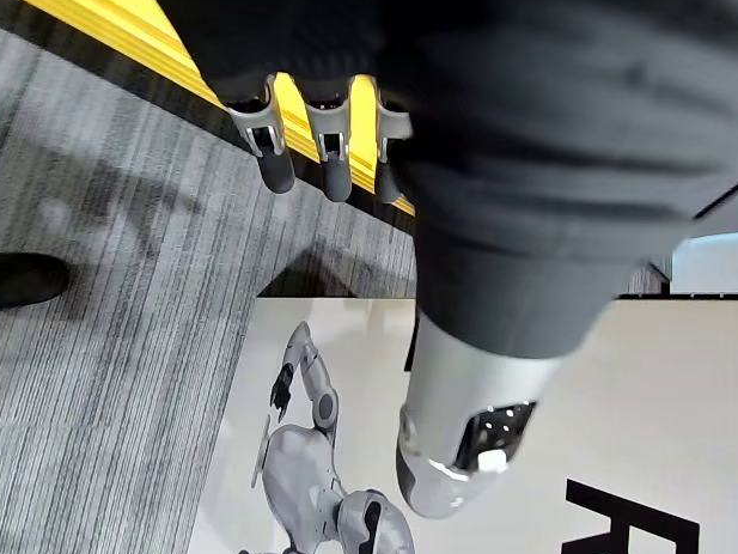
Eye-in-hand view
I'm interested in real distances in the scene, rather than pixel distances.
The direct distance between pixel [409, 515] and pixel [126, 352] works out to 483 millimetres.
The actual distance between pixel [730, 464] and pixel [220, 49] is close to 260 millimetres.
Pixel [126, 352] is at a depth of 549 millimetres.
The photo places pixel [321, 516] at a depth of 349 millimetres.
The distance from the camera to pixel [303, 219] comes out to 718 millimetres.
